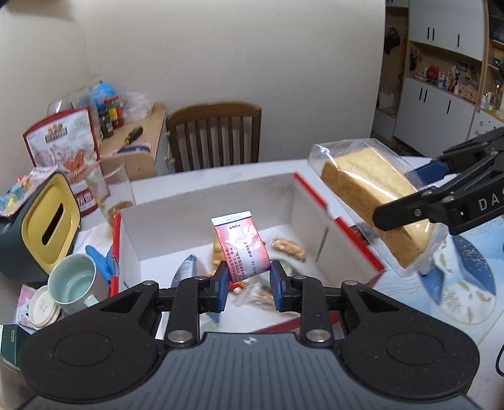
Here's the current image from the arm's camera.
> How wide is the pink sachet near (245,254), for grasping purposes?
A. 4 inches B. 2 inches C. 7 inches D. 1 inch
D
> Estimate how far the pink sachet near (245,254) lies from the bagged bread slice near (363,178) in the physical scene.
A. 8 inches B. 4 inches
B
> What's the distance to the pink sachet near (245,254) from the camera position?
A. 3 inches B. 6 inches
B
